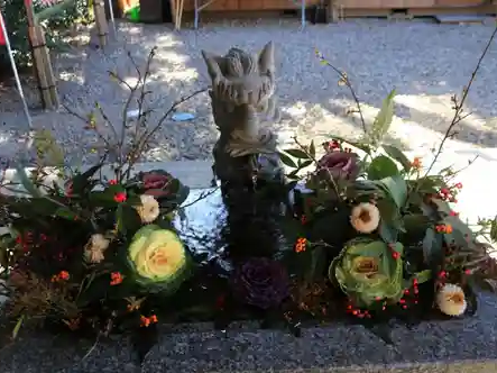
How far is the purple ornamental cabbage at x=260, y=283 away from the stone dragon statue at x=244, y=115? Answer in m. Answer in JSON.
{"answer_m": 0.38}

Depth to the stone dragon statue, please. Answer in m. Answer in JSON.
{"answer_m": 1.81}

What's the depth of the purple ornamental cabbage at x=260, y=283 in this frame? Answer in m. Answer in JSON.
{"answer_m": 1.65}

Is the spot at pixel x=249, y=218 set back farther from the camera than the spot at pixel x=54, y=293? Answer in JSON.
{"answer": true}

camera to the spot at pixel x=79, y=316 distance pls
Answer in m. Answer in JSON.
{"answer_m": 1.67}

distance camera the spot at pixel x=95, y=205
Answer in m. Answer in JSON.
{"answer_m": 1.66}

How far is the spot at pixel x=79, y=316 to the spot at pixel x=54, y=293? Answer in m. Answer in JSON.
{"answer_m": 0.09}

